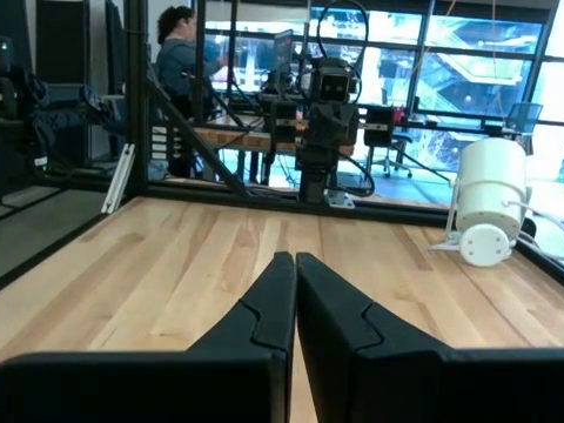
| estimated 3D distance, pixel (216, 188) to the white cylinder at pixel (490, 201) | 0.51 m |
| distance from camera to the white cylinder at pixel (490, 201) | 0.60 m |
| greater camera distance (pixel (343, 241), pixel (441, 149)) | pixel (441, 149) |
